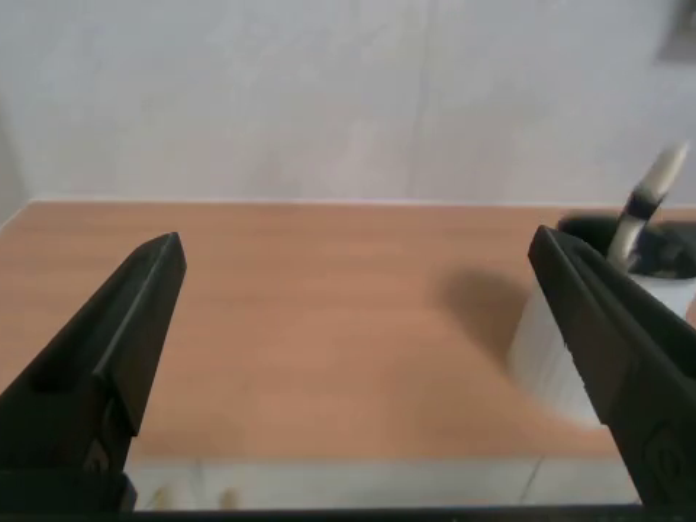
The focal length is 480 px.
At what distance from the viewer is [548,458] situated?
1.853 ft

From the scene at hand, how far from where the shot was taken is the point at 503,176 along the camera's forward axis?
1012 millimetres

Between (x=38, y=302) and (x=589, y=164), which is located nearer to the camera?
(x=38, y=302)

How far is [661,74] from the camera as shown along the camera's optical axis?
0.917 metres

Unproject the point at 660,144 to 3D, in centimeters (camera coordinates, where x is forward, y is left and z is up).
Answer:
(99.8, -63.5, 23.8)

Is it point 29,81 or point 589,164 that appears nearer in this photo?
point 29,81

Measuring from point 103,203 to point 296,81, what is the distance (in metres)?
0.452

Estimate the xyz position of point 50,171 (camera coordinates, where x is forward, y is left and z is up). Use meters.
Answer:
(0.931, 0.608, 0.182)

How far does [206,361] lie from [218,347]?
0.027m

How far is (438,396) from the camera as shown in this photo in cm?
56.0

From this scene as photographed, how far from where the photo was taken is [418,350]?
2.047 feet

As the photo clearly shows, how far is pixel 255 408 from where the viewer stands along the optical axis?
1.728ft

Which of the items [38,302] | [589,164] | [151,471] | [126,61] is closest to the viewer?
[151,471]

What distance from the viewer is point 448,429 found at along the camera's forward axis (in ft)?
1.712

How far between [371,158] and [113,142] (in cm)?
51.1

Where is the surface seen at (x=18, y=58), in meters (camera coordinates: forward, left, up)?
(0.811, 0.589, 0.361)

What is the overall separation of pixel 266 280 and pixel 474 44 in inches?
22.04

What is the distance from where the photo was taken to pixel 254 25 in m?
0.810

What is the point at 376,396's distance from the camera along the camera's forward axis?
0.554 metres

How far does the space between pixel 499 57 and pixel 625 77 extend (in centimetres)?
25.1

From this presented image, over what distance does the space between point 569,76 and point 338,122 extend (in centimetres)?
43.7

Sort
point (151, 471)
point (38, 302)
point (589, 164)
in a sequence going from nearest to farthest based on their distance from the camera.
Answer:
point (151, 471) < point (38, 302) < point (589, 164)
